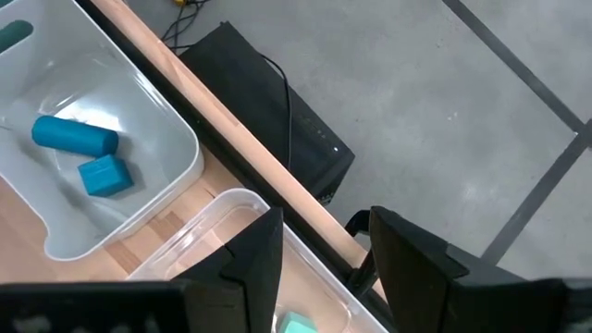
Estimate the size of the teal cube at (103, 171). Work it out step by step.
Real size ≈ 3.7 cm
Opposite edges: (99, 158), (112, 194)
Apparent size = √((112 − 99)² + (194 − 158)²) = 38 px
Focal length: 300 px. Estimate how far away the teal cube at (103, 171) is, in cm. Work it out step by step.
Depth = focal length × real size ÷ apparent size = 300 × 3.7 ÷ 38 = 29.2 cm
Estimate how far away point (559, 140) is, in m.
1.409
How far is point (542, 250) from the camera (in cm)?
130.1
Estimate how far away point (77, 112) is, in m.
0.313
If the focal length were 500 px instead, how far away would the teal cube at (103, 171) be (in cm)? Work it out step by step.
Depth = focal length × real size ÷ apparent size = 500 × 3.7 ÷ 38 = 48.7 cm
